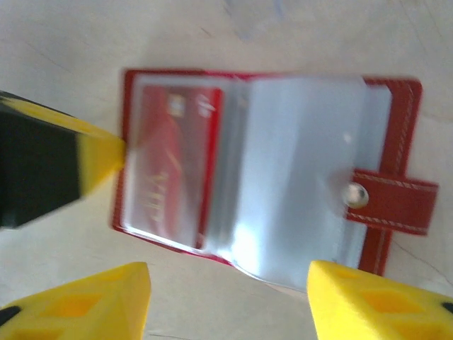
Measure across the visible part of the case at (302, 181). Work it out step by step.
Actual size ≈ 16.4 cm
Endpoints: (120, 175), (437, 186)
Size in pixels = sqrt((437 - 120)^2 + (186 - 175)^2) = 317 px
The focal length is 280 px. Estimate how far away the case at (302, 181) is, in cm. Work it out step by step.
Depth = focal length * actual size / size in pixels = 280 * 16.4 / 317 = 14.5 cm
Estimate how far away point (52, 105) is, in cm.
20.8
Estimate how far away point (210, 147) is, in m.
0.14
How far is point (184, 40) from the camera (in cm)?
16.0
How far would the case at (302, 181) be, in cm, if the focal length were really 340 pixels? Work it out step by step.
Depth = focal length * actual size / size in pixels = 340 * 16.4 / 317 = 17.6 cm
